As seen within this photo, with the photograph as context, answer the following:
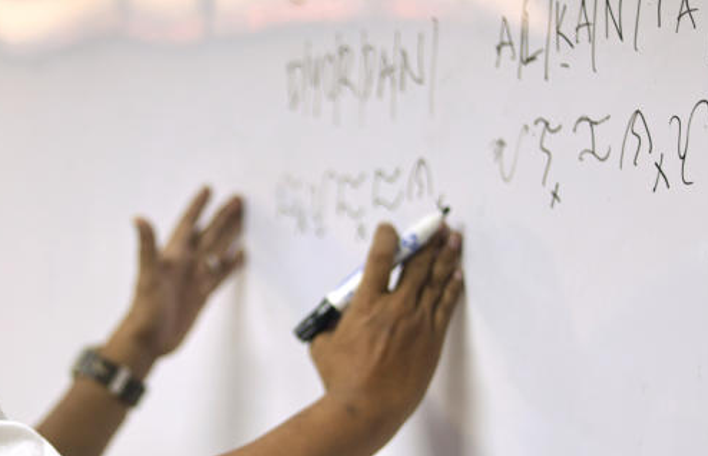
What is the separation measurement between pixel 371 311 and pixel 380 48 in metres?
0.26

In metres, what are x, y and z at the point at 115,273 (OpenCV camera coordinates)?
(-0.28, 0.05, 1.38)

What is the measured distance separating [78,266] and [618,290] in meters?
0.72

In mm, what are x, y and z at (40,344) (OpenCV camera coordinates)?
(-393, 147, 1461)

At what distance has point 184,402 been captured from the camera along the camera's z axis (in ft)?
4.39

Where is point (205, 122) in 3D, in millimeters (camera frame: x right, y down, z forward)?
(-162, -115, 1281)

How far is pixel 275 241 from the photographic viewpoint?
4.02 feet

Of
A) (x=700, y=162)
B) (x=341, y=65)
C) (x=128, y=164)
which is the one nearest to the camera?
(x=700, y=162)

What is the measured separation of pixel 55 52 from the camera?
4.71 feet

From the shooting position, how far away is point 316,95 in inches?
46.0

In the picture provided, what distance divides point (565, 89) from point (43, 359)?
2.59ft

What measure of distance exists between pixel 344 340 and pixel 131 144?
1.58ft

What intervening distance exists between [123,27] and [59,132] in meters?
0.17

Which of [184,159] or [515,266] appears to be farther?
[184,159]

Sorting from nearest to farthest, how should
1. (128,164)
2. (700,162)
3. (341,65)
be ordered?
1. (700,162)
2. (341,65)
3. (128,164)

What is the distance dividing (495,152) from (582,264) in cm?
13

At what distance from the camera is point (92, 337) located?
4.58 ft

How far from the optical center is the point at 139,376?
1.27 metres

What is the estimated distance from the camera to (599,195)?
95 centimetres

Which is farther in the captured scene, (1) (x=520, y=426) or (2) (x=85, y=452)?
(2) (x=85, y=452)

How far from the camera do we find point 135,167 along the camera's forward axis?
4.46 ft

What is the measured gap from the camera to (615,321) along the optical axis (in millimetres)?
947
